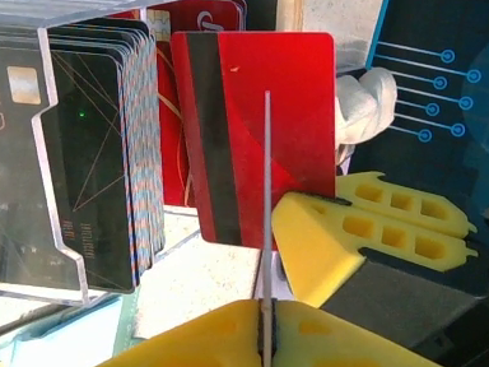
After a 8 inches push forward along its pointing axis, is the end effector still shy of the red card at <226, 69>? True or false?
false
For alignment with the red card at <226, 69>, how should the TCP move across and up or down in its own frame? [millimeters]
left 14 and up 22
